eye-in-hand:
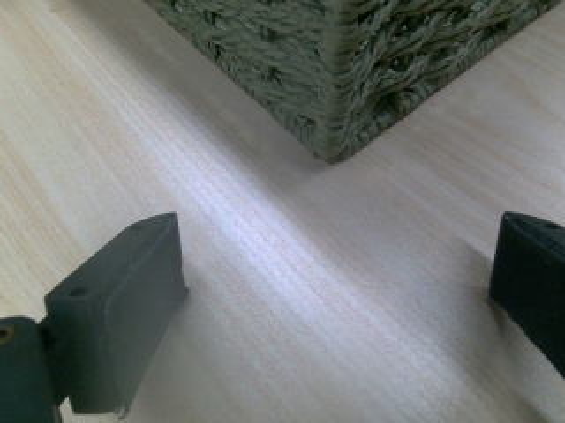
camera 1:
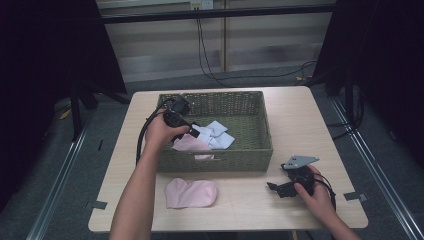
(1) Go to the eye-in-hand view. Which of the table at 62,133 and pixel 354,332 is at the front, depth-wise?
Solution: Pixel 354,332.
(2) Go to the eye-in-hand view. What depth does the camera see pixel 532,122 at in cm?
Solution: 14.3 centimeters.
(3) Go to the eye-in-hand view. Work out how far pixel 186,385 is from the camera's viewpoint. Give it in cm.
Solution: 10.7 centimeters.
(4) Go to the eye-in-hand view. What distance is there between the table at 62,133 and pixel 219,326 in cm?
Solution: 10.1 centimeters.
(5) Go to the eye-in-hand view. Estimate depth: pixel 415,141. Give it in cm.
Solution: 14.1 centimeters.
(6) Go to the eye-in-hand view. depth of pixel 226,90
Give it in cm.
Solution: 15.9 centimeters.
